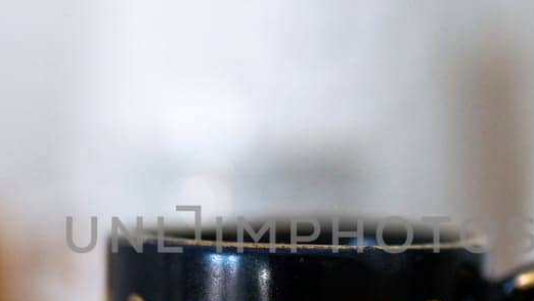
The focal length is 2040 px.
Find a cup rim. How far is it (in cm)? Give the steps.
Location: (300, 237)
Edge pixels: (109, 233), (483, 237)
Apparent size = √((483 - 109)² + (237 - 233)²) = 374 px
Real size ≈ 6.4 cm
Distance from the camera = focal length × real size / apparent size = 2040 × 6.4 / 374 = 34.9 cm
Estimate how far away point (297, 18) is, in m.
0.504
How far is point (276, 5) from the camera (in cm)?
50.4
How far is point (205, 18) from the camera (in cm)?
51.3
